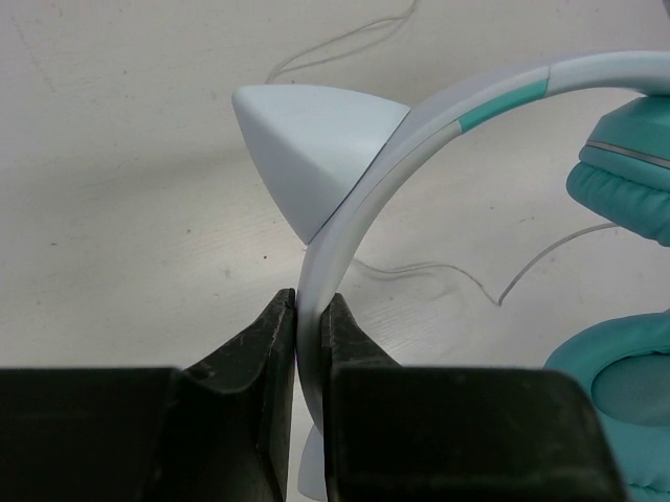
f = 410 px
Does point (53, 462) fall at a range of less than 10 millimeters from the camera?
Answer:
No
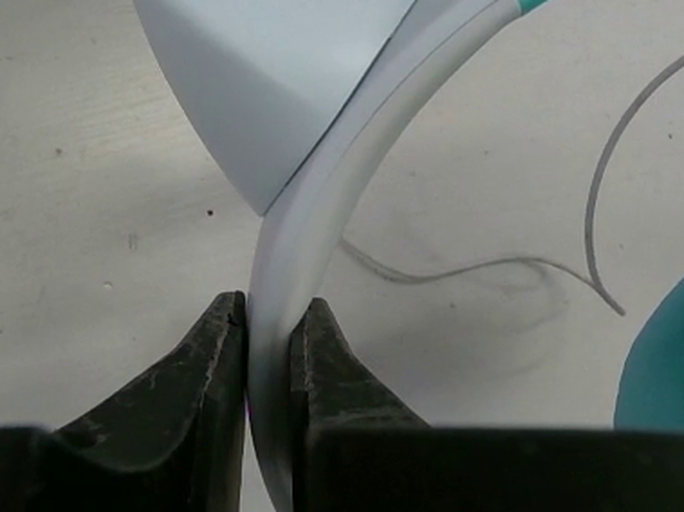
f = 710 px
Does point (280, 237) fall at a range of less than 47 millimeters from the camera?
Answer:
No
